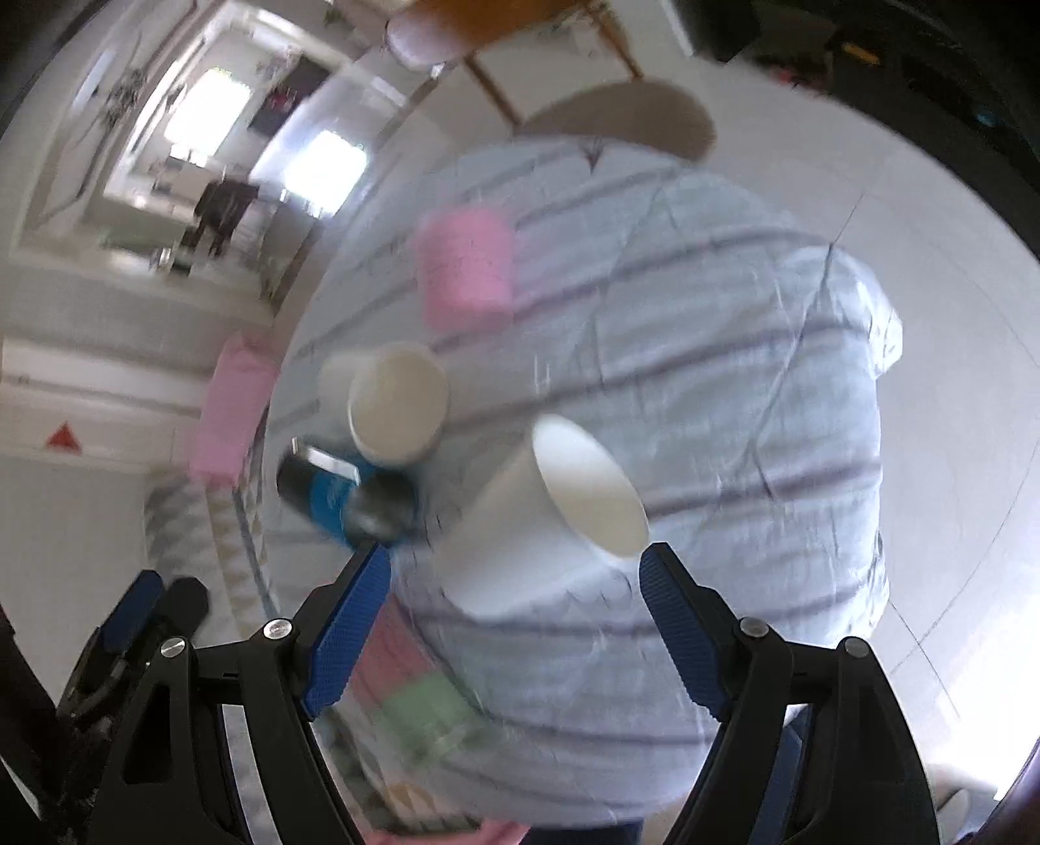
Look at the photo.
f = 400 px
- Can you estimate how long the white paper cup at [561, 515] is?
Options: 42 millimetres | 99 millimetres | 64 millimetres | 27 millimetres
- 99 millimetres
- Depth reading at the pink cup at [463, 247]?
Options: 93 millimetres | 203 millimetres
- 203 millimetres
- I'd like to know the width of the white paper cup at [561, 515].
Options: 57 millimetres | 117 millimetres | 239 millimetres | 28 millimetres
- 57 millimetres
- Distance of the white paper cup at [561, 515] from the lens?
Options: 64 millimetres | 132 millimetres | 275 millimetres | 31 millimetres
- 132 millimetres
